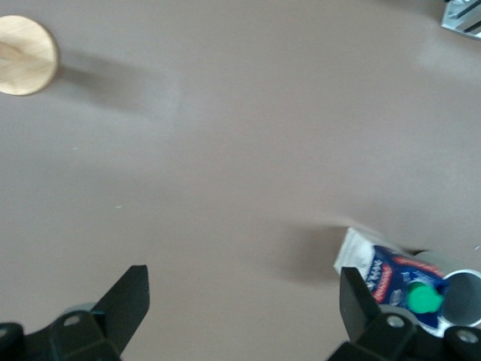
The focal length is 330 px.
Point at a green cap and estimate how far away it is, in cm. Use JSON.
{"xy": [425, 300], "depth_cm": 32.9}
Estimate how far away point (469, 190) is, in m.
0.536
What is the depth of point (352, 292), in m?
0.128
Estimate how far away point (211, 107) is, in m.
0.529
